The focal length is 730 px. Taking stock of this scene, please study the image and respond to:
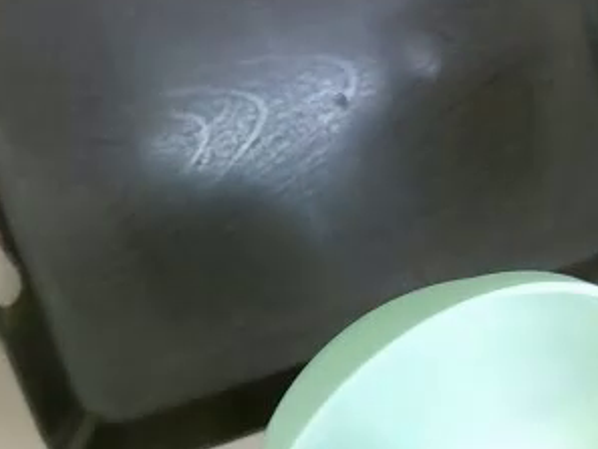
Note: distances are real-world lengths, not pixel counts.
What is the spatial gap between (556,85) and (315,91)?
0.151 m

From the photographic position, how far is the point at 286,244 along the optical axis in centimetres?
38.2

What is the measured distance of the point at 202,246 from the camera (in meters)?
0.368

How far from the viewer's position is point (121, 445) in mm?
366

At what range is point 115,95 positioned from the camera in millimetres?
346

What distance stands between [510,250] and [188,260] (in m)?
0.190

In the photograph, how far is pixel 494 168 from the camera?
41.0 centimetres

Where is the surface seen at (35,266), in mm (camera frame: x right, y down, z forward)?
(-130, 20, 345)

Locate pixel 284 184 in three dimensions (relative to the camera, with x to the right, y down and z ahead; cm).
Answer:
(-0.7, -2.1, 37.5)

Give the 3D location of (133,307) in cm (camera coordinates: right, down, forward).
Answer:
(-8.4, 4.2, 36.3)

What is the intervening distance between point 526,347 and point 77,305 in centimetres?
25.3

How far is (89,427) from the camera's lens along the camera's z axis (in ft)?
1.189

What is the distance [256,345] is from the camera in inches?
15.18

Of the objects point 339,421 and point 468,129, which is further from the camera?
point 468,129

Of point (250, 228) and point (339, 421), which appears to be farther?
point (250, 228)

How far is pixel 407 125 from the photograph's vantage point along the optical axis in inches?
15.39

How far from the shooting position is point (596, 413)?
0.171m

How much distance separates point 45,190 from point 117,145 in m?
0.042

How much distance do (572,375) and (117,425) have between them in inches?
10.49

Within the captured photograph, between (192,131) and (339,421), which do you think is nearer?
(339,421)

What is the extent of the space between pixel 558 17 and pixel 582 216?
120 mm
